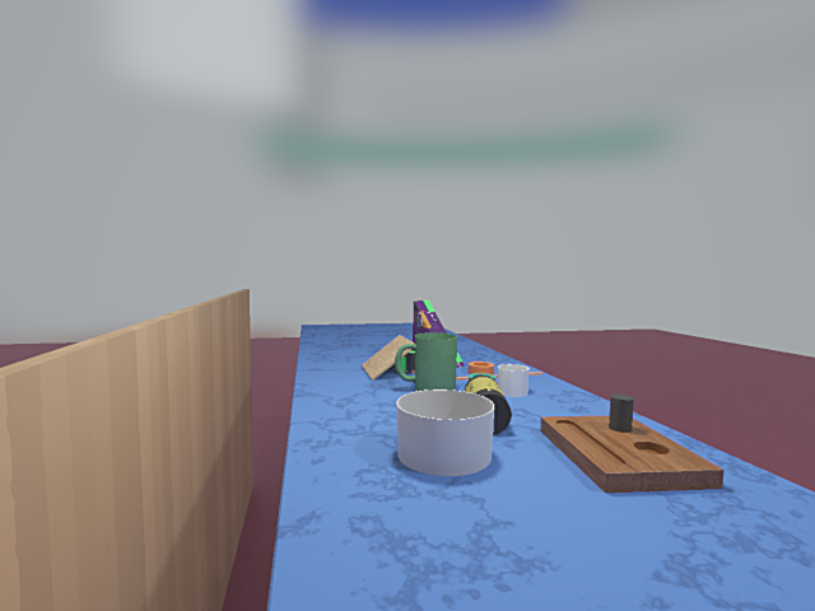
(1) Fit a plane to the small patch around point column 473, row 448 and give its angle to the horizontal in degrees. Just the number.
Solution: 88
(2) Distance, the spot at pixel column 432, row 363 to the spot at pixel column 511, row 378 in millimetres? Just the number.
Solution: 134
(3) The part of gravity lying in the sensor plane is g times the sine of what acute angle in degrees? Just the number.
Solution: 85
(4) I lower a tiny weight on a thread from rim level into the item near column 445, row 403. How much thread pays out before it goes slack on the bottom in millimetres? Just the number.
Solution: 57
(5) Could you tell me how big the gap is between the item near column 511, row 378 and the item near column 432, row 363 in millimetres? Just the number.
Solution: 71
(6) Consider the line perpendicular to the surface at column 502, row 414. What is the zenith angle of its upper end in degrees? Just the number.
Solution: 90
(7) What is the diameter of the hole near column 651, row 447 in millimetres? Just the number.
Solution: 35
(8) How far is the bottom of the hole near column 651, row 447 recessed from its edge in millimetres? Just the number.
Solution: 9
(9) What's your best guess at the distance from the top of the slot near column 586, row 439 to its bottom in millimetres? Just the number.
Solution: 4
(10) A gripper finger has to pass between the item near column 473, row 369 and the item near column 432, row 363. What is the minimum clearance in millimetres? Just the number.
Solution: 101
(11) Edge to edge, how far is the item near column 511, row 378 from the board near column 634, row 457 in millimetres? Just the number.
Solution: 151
